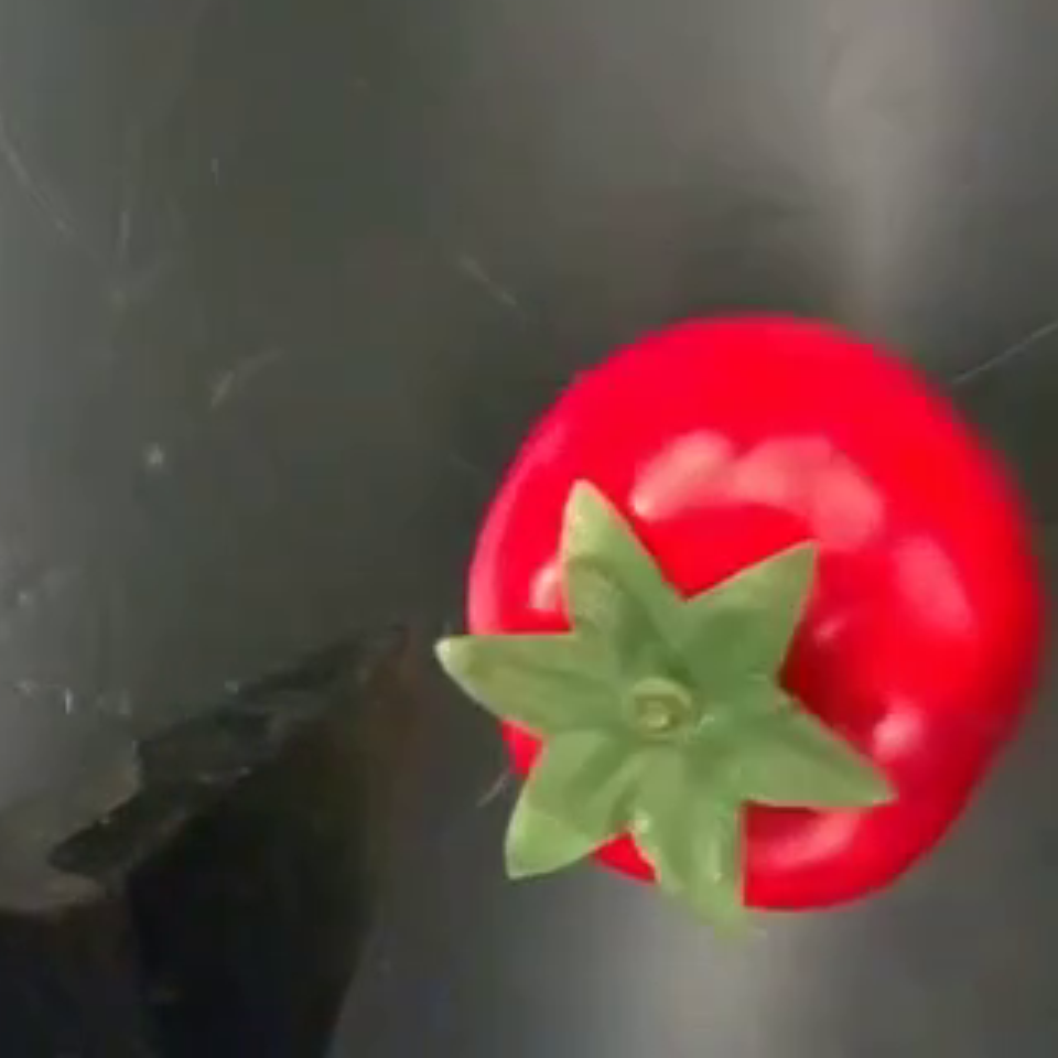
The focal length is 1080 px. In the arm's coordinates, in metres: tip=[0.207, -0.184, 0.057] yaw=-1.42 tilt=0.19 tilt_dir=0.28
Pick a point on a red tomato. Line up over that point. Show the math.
Red tomato: pixel (755, 610)
Where the gripper would land: (769, 659)
Gap right in the picture ~ -0.002 m
Gap up in the picture ~ 0.007 m
Picture right, in the arm's axes = (cos(yaw), sin(yaw)) = (cos(-1.42), sin(-1.42)) = (0.150, -0.989)
Picture up, in the arm's axes = (-sin(yaw), cos(yaw)) = (0.989, 0.150)
Move = gap right * picture right + gap up * picture up = -0.002 * (0.150, -0.989) + 0.007 * (0.989, 0.150) = (0.007, 0.003) m
Goal = tip + move = (0.207, -0.184) + (0.007, 0.003) = (0.214, -0.181) m
Distance to move = sqrt(0.007**2 + 0.003**2) = 0.008 m
Lined up to begin with (within 0.02 m)? 0.008 < 0.02, so yes
